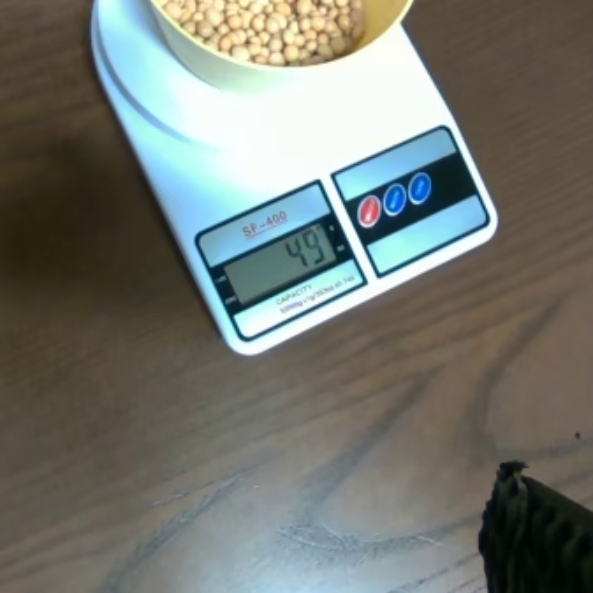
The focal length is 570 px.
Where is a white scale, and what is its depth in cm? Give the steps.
Pixel: (319, 189)
Opposite edges: (151, 184), (418, 57)
Span in the image = √((418 - 151)² + (184 - 57)²) = 296 px
Real span ≈ 15.1 cm
Distance from the camera = focal length · real span / span in the image = 570 · 15.1 / 296 = 29.1 cm
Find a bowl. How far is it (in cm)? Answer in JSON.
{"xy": [241, 76], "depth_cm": 22.6}
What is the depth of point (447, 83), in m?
0.31
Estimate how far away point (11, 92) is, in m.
0.29
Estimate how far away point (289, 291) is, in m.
0.27
